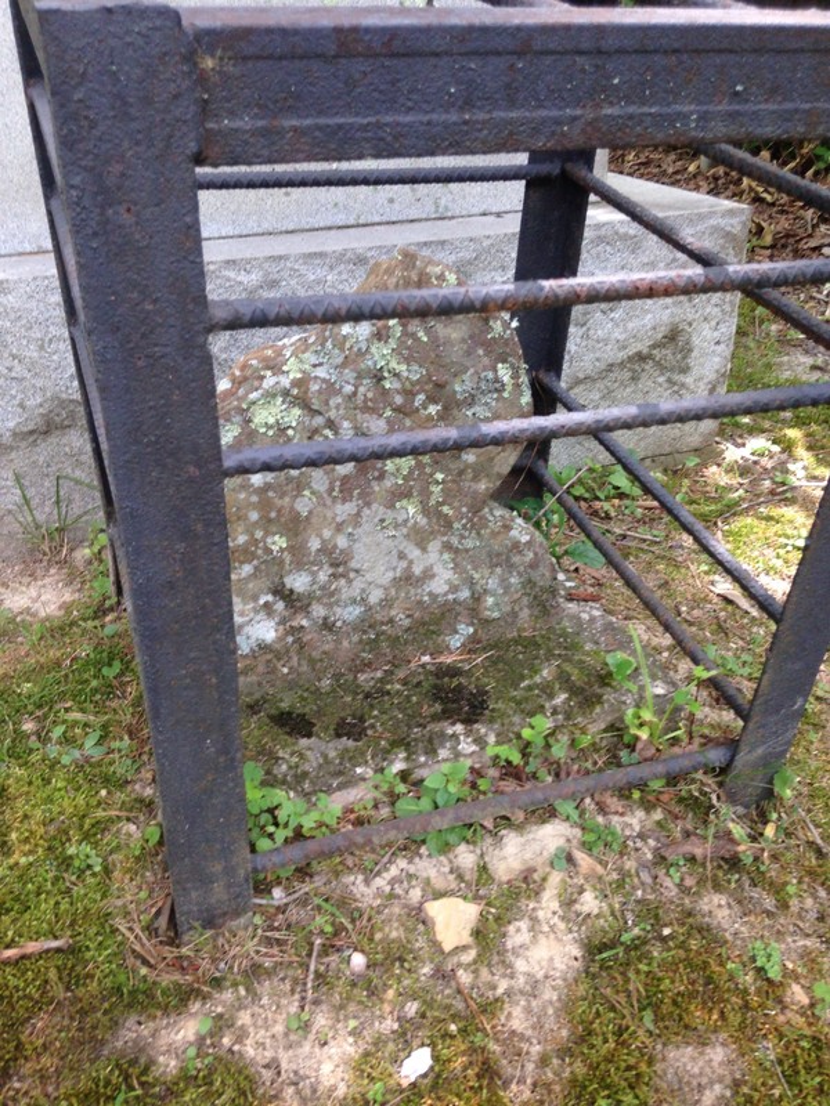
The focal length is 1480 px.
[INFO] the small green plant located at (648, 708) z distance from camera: 135cm
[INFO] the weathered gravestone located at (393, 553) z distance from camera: 143cm
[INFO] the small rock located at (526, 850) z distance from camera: 130cm
